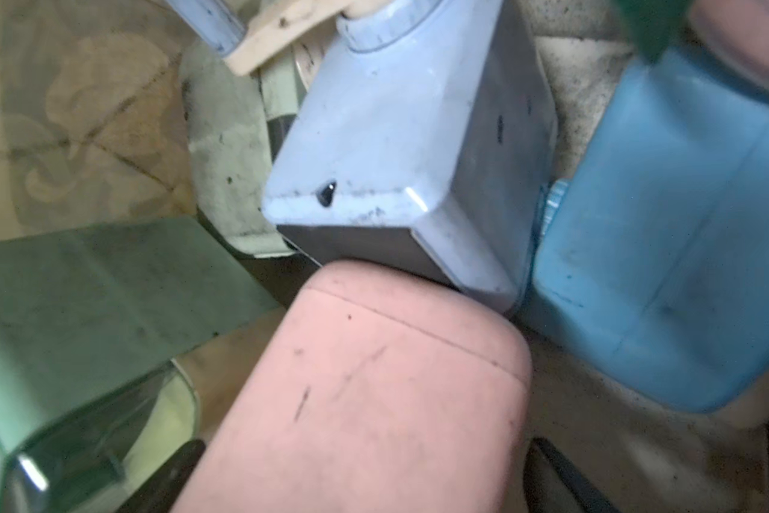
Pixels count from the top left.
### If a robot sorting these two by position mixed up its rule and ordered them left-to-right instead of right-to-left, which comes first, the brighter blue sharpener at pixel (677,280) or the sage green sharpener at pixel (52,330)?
The sage green sharpener.

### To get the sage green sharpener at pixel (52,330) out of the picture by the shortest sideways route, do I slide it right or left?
Left.

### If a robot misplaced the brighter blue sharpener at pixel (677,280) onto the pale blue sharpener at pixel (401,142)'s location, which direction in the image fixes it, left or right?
Right.

